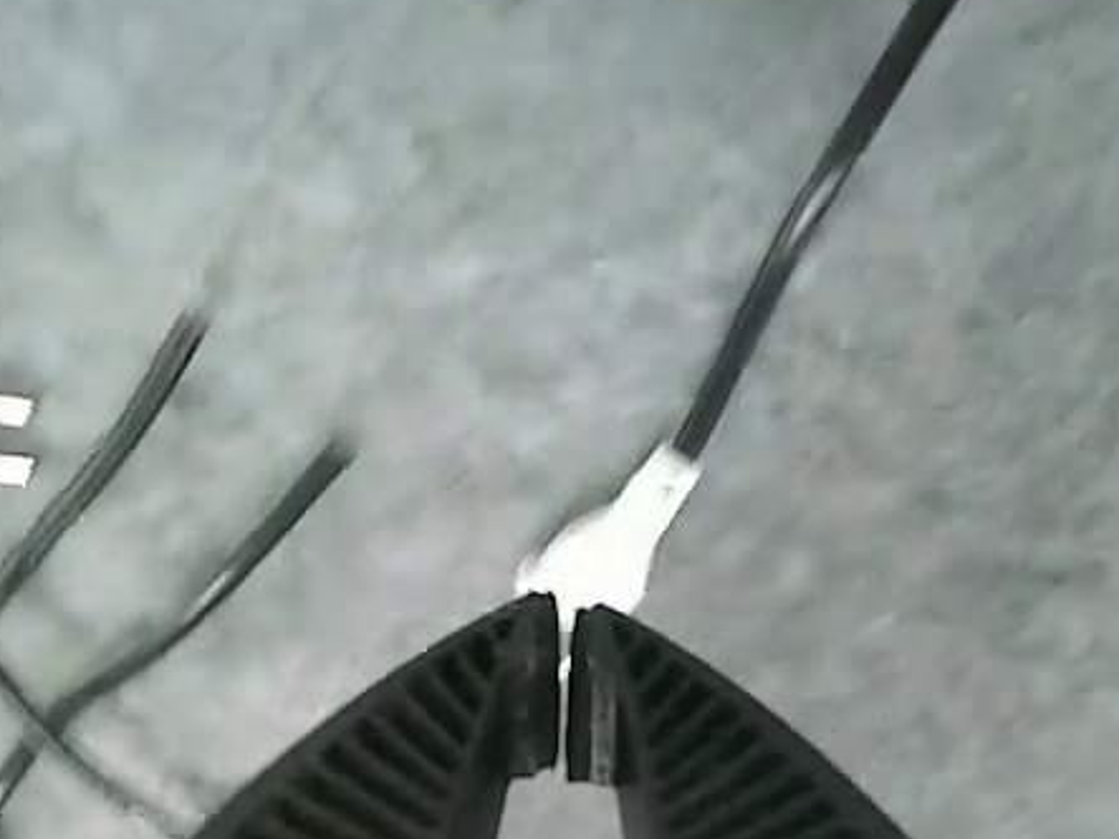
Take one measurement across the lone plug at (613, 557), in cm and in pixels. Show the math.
True size ≈ 2.0 cm
Edge pixels: (575, 520), (646, 589)
Size in the image = √((646 − 575)² + (589 − 520)²) = 99 px
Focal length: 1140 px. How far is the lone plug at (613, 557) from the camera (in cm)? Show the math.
Depth = focal length × true size ÷ size in the image = 1140 × 2.0 ÷ 99 = 23.0 cm
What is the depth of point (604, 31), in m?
0.196
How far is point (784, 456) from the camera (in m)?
0.220
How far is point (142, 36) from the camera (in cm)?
20.0
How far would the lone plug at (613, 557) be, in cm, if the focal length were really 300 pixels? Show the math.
Depth = focal length × true size ÷ size in the image = 300 × 2.0 ÷ 99 = 6.1 cm
